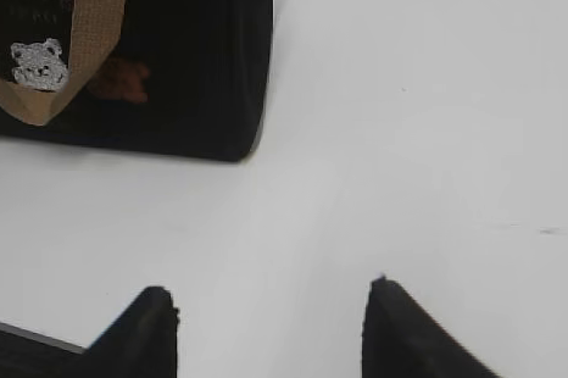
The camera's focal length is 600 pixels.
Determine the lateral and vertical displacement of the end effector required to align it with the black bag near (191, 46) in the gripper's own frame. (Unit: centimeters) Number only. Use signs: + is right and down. -4.2, -1.5
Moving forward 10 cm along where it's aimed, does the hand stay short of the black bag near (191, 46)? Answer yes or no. yes
